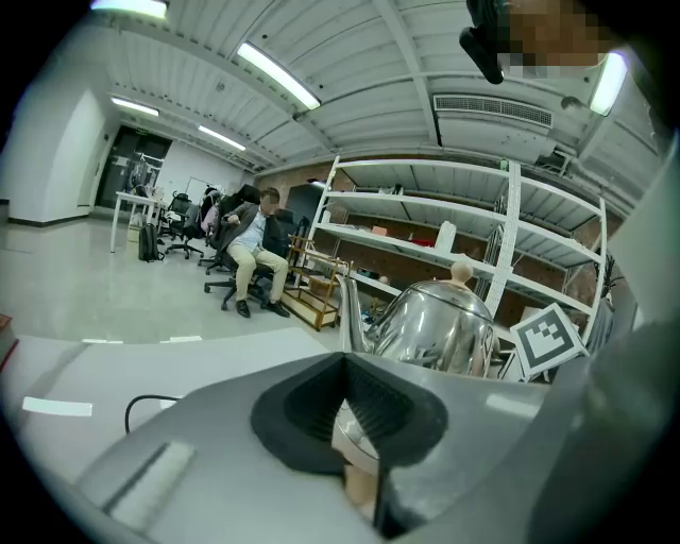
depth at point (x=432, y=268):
1698mm.
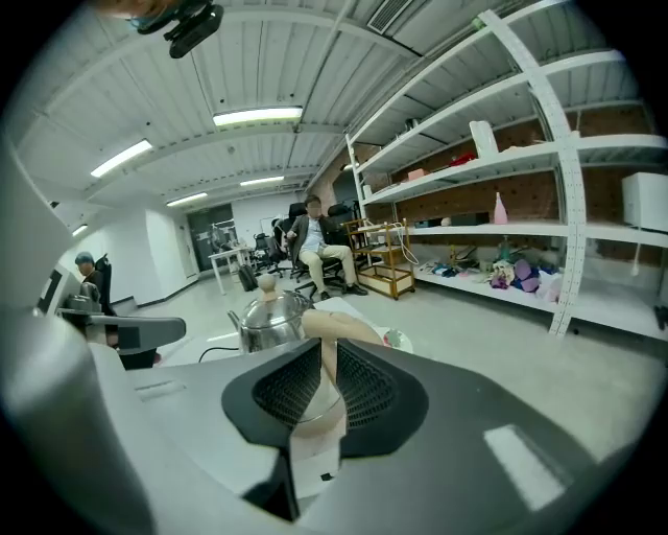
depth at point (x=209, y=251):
4522mm.
